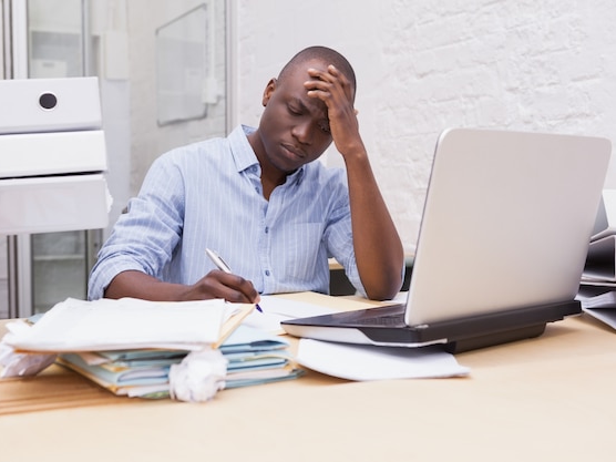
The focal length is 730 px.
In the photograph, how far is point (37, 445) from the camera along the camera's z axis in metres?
0.57

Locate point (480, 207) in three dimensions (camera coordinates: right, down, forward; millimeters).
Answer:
(199, -27, 849)

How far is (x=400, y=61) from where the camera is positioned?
86.3 inches

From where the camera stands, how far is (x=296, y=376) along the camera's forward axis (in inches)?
31.1

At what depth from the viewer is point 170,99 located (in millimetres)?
2989

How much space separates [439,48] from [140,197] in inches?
40.7

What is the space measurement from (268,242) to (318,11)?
1.41 meters

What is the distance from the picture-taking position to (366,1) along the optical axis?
235cm

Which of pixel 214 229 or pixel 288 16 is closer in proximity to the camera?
pixel 214 229

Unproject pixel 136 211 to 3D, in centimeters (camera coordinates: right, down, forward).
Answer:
(-32, -4, 136)

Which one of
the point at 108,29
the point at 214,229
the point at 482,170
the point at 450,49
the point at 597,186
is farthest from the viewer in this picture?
the point at 108,29

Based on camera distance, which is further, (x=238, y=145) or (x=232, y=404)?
(x=238, y=145)

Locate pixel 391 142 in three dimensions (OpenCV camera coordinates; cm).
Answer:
(25, -27, 222)

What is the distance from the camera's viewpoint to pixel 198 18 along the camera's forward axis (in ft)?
10.1

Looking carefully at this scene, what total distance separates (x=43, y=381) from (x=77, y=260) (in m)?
2.11

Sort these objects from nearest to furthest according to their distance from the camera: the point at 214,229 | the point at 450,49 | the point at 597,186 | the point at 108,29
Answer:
the point at 597,186
the point at 214,229
the point at 450,49
the point at 108,29

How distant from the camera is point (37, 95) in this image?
84 centimetres

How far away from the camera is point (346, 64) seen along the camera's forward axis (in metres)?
1.51

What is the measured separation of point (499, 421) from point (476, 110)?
136cm

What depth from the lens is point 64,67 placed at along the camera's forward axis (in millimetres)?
2686

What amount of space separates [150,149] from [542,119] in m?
1.69

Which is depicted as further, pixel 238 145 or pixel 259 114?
pixel 259 114

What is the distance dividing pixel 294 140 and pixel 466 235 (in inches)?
24.9
